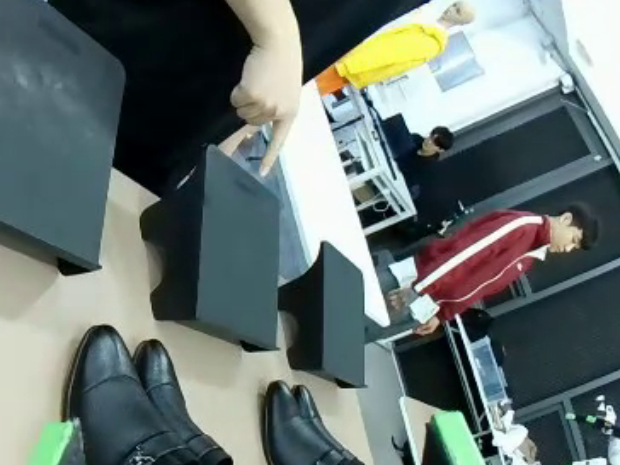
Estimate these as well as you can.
the spot at pixel <329, 283> camera range - 1.13 m.
the spot at pixel <138, 336> camera range - 0.70 m.
the spot at pixel <503, 367> camera range - 4.76 m.
the spot at pixel <220, 382> camera range - 0.83 m.
the spot at pixel <591, 404> camera range - 4.28 m.
